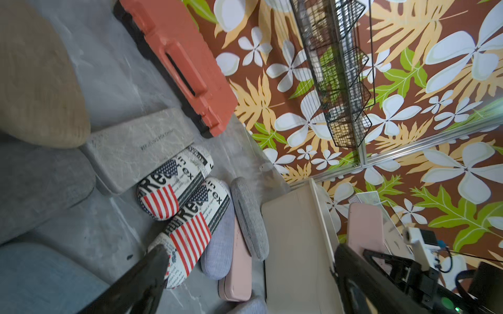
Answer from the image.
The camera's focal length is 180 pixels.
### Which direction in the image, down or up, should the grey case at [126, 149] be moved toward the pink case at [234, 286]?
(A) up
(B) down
B

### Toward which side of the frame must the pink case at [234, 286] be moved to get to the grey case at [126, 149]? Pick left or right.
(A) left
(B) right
A

